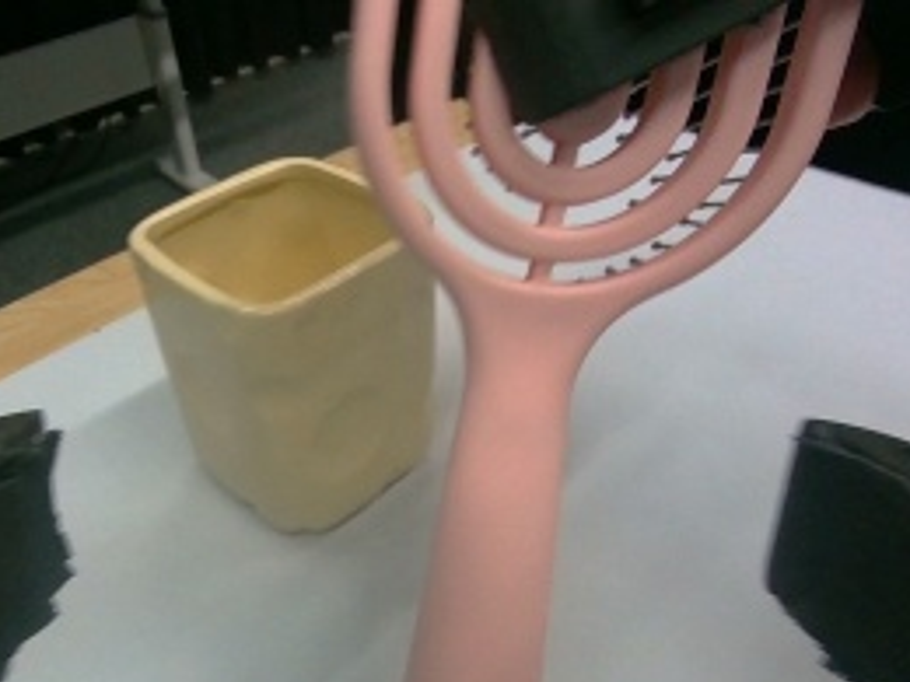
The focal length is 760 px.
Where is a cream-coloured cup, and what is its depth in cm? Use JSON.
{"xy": [330, 431], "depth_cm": 25.8}
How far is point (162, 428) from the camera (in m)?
0.35
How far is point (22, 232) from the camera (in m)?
1.79
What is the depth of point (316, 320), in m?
0.23
